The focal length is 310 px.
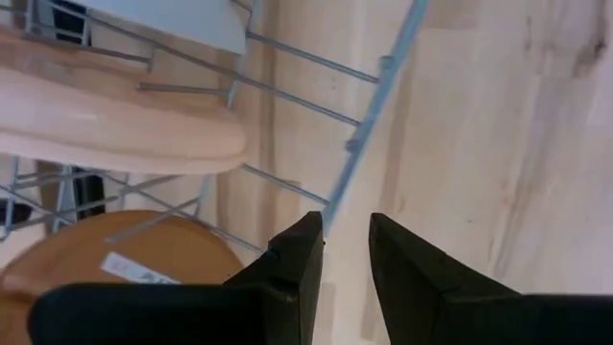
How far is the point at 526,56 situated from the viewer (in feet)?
0.749

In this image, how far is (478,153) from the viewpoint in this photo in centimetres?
25.0

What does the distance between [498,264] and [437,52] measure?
0.607ft

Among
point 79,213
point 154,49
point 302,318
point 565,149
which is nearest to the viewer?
point 302,318

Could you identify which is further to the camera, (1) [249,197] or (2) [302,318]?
(1) [249,197]

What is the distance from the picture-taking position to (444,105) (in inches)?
9.75

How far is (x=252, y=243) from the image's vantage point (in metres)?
0.314

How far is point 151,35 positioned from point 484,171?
1.046 feet

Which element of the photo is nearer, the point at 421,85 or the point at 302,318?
the point at 302,318

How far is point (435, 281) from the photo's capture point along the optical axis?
62 millimetres

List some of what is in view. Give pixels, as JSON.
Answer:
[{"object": "tan wood plate", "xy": [114, 134]}]

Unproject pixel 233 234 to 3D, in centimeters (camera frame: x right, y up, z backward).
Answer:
(-7.7, -6.0, -31.6)

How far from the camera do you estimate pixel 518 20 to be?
0.737 ft

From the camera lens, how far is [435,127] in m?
0.253

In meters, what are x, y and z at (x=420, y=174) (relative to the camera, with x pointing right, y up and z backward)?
(0.095, 0.001, -0.263)

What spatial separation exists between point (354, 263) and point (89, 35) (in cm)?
34.0

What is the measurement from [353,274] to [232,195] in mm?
141

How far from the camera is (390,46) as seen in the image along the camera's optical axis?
0.808 ft
